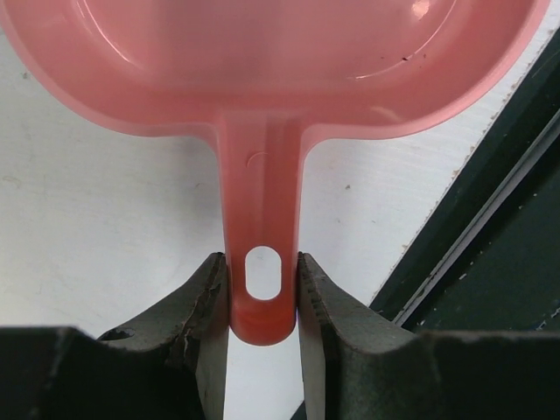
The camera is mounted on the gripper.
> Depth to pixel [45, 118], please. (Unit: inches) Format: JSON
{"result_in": 5.9}
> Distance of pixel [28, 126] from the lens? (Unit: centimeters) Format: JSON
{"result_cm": 15.1}
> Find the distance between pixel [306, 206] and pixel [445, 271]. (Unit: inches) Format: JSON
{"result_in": 3.6}
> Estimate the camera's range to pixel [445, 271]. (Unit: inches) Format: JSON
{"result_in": 8.1}
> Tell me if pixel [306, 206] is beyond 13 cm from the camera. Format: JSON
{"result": true}
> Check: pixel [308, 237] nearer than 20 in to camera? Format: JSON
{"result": true}
